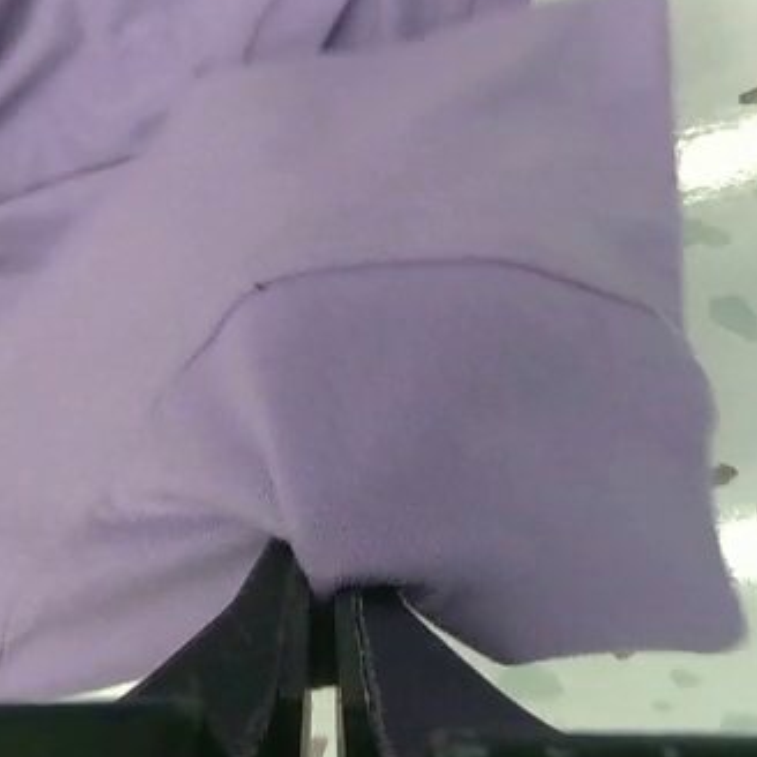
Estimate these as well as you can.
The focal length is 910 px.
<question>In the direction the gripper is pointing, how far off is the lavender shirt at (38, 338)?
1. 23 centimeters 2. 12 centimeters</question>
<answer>2.</answer>
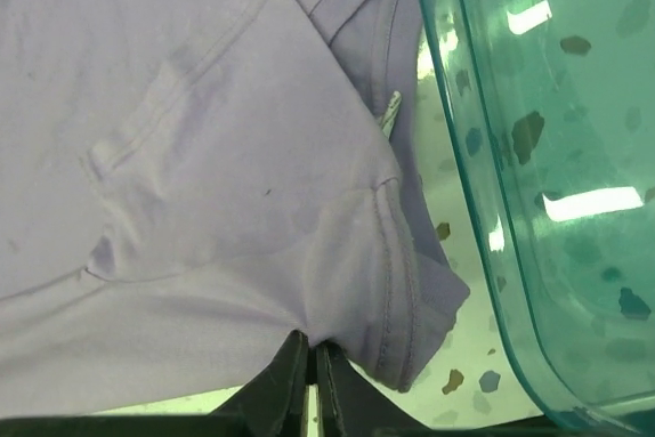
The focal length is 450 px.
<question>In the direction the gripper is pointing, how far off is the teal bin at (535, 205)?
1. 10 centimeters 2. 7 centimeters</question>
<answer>1.</answer>
